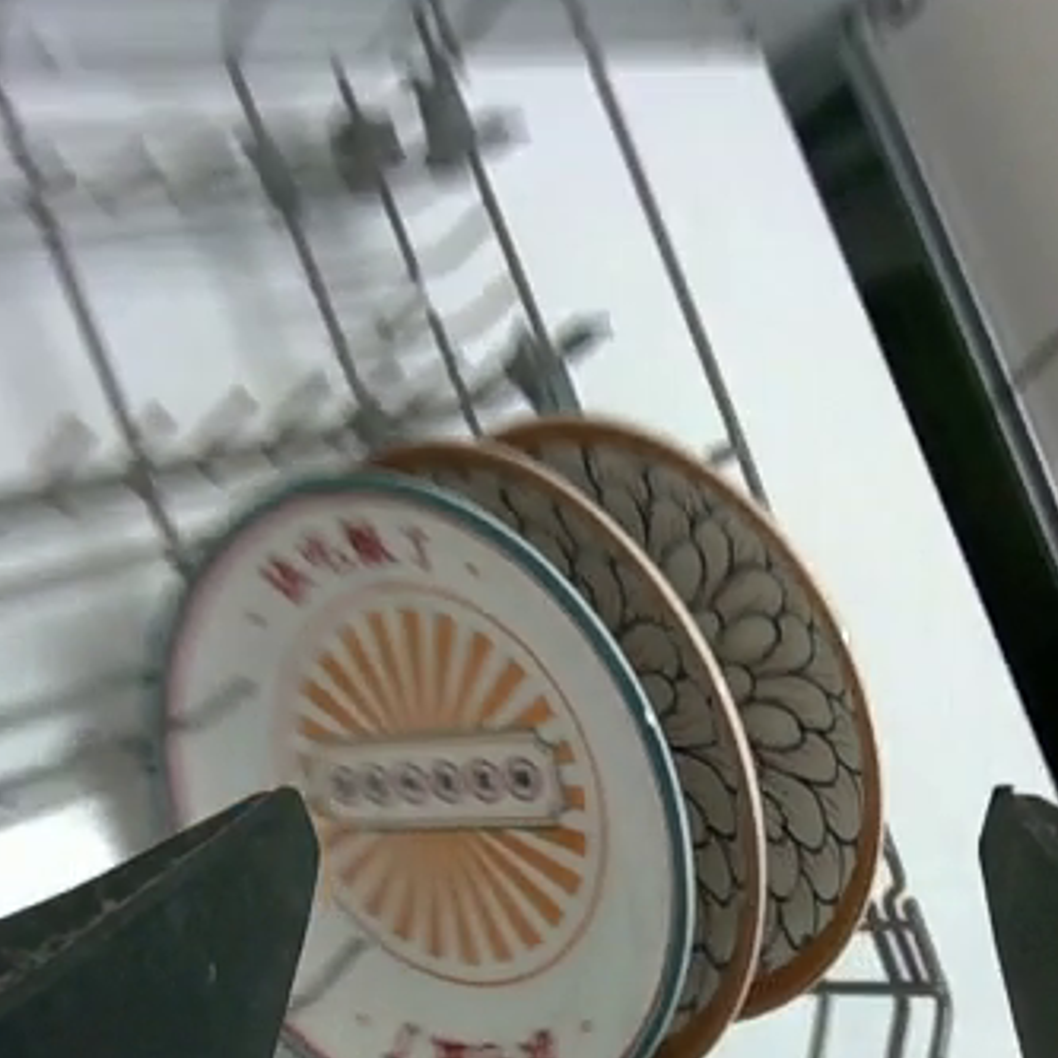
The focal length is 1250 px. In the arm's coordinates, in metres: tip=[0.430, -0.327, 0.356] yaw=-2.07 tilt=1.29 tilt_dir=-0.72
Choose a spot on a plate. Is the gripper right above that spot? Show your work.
Plate: pixel (379, 649)
Where the gripper would land: (74, 1006)
Offset right in the picture ≈ 0.043 m
Offset up in the picture ≈ 0.092 m
Picture right, in the arm's axes = (cos(yaw), sin(yaw)) = (cos(-2.07), sin(-2.07)) = (-0.479, -0.878)
Picture up, in the arm's axes = (-sin(yaw), cos(yaw)) = (0.878, -0.479)
Move = offset right * picture right + offset up * picture up = 0.043 * (-0.479, -0.878) + 0.092 * (0.878, -0.479) = (0.060, -0.082) m
New position = tip + move = (0.430, -0.327) + (0.060, -0.082) = (0.490, -0.409) m
Length of the move = sqrt(0.060^2 + (-0.082)^2) = 0.102 m
Lined up (within 0.02 m)? 0.102 >= 0.02, so no
